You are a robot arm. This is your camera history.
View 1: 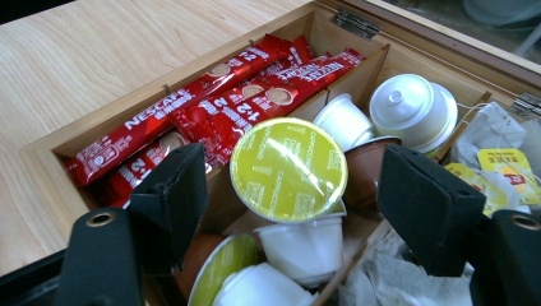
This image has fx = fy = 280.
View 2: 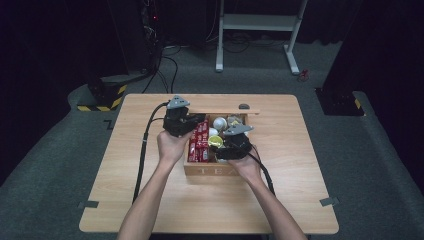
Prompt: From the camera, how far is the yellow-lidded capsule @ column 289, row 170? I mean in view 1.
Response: Roughly 12.3 cm from the viewpoint.

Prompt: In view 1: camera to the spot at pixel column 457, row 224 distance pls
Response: Depth: 6.6 cm.

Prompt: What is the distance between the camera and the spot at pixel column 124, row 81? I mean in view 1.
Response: 28.0 cm from the camera.

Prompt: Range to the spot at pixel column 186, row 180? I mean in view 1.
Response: About 8.0 cm.

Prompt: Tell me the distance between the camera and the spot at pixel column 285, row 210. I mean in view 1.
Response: Depth: 11.4 cm.

